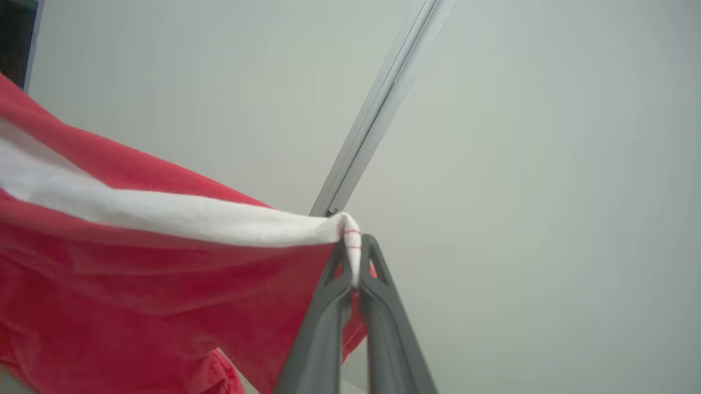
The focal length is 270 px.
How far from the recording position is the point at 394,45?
0.529 m

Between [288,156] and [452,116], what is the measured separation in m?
0.362

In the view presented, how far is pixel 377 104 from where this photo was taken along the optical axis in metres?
0.563

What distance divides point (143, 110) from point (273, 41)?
0.403m

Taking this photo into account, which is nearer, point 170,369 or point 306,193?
point 170,369

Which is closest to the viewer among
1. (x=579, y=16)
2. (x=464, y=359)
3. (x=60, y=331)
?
(x=60, y=331)

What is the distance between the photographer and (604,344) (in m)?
0.533

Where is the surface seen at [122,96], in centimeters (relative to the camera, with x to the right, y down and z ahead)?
(-61.0, -32.9, 69.8)

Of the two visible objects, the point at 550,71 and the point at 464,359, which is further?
the point at 464,359

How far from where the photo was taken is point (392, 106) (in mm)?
556

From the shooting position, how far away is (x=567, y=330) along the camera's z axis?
0.548 meters

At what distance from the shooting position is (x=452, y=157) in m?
0.545

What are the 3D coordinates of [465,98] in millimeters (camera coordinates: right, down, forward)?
(220, -234, 519)

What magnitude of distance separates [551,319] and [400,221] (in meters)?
0.372

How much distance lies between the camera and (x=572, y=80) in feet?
1.539

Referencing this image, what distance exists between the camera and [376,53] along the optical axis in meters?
0.540

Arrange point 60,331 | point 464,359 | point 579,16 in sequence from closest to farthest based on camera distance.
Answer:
point 60,331
point 579,16
point 464,359

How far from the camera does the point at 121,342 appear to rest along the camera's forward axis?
6.71 inches

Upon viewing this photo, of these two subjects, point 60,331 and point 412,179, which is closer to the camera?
point 60,331

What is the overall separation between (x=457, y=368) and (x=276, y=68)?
2.613ft

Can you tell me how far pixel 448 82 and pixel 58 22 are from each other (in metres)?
1.069

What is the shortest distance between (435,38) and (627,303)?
64.0cm

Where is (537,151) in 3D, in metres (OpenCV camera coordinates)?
(0.352, -0.129, 0.505)
